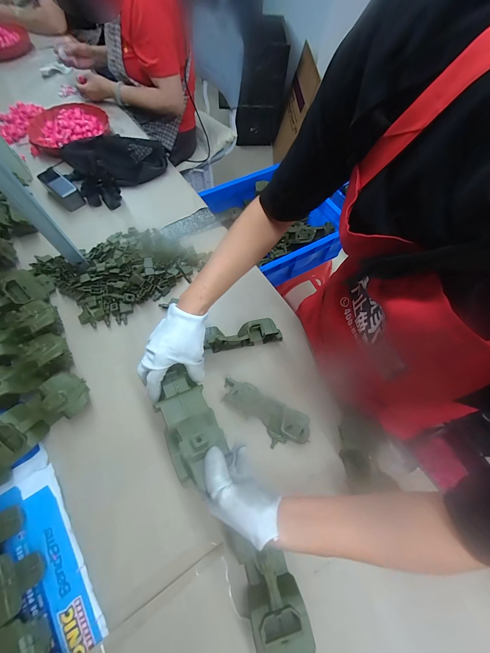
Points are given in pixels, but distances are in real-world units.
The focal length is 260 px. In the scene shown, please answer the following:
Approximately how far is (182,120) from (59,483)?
1.217 m

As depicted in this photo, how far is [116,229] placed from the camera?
2.515 ft

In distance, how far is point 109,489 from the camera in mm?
479

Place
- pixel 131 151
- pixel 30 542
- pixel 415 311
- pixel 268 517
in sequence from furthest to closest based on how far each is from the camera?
pixel 131 151
pixel 30 542
pixel 268 517
pixel 415 311

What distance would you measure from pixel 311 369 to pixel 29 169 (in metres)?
0.992

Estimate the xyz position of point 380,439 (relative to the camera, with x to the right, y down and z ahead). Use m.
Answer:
(0.256, 0.214, 0.489)

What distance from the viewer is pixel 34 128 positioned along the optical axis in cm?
82.6

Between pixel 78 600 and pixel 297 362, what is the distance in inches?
21.60

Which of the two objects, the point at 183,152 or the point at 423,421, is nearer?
the point at 423,421

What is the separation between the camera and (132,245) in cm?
66.0

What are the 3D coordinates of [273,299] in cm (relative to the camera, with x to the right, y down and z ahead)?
(7.1, -6.5, 63.8)

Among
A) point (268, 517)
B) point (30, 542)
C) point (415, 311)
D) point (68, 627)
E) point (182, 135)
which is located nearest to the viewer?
point (415, 311)

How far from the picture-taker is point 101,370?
1.806ft

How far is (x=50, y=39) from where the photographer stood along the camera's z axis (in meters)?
1.201

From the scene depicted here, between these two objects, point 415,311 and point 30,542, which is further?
point 30,542

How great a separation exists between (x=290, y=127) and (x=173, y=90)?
100.1 cm

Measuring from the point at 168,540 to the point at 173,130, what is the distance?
127.9cm

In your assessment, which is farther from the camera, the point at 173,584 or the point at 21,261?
the point at 21,261

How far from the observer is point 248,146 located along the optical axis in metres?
1.915

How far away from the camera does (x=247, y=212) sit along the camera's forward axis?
1.276 feet

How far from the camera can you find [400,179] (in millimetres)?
200

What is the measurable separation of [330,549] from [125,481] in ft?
1.275

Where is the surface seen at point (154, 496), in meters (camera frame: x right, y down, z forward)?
(-0.169, 0.319, 0.487)
